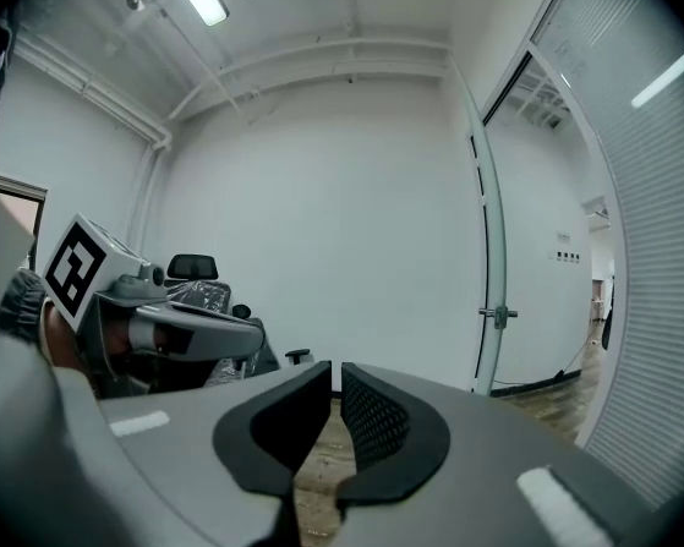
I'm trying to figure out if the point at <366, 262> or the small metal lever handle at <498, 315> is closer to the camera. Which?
The small metal lever handle at <498, 315>
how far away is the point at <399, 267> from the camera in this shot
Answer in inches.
About 53.7 inches
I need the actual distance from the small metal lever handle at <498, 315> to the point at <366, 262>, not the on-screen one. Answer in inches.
About 40.4 inches
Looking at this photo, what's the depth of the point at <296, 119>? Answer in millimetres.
About 1601 millimetres
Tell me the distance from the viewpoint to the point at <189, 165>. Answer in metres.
About 1.799 metres
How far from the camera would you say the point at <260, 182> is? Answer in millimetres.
About 1620 millimetres
